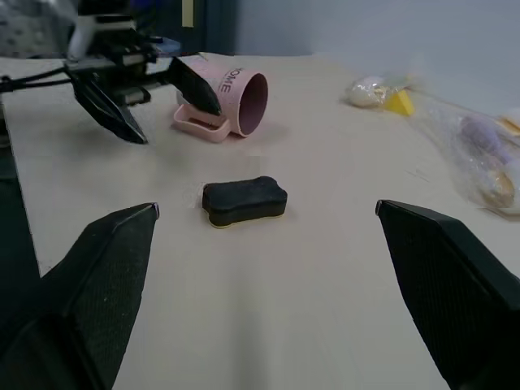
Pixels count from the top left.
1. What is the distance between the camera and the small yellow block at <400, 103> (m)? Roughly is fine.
0.56 metres
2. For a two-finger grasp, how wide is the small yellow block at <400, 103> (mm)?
38 millimetres
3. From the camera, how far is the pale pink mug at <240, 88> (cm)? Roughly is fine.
35 centimetres
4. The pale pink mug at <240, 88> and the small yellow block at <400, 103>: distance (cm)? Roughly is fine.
35 centimetres
